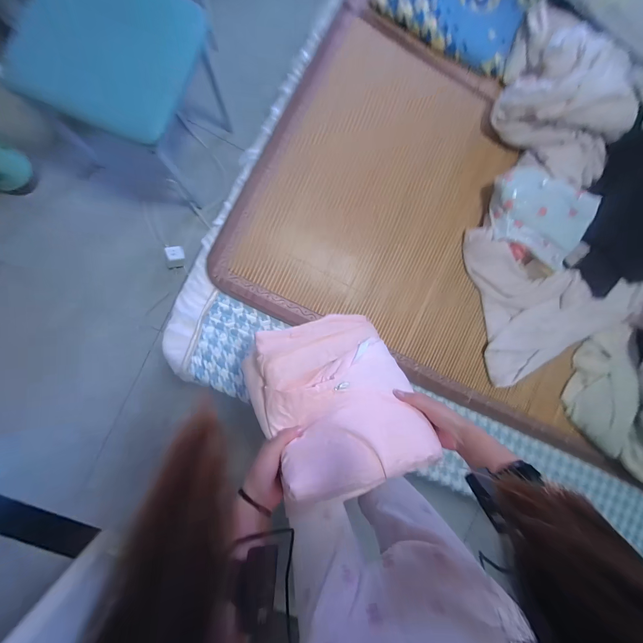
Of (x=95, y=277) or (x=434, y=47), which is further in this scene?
(x=95, y=277)

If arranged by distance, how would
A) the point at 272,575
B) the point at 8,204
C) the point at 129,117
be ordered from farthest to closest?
the point at 8,204, the point at 129,117, the point at 272,575

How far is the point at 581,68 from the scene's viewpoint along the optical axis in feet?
2.047

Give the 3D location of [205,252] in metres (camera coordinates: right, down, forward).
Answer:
(-0.266, -0.159, 0.646)

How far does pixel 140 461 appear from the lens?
126.2 cm

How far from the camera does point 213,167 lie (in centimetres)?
110.5

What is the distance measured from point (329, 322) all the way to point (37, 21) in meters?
0.920

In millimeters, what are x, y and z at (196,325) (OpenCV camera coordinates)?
(-283, 9, 637)

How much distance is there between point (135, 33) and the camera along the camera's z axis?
0.686m

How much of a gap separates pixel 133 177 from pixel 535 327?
1.498 metres

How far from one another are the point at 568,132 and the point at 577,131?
1.7 cm

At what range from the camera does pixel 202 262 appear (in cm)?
64.8

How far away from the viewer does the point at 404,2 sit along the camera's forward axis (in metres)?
0.674

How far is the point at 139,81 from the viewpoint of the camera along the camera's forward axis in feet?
2.419

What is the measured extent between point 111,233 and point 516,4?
153.0cm

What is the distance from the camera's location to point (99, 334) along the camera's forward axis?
4.236 ft

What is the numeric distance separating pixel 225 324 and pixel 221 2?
143.3cm

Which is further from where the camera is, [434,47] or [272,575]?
[434,47]

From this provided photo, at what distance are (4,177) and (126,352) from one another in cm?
79.2

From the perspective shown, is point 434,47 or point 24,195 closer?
point 434,47

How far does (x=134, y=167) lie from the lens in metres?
1.103

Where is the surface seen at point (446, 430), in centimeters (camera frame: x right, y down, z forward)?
(20.3, 17.7, 45.6)

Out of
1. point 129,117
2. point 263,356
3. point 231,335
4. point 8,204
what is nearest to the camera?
point 263,356
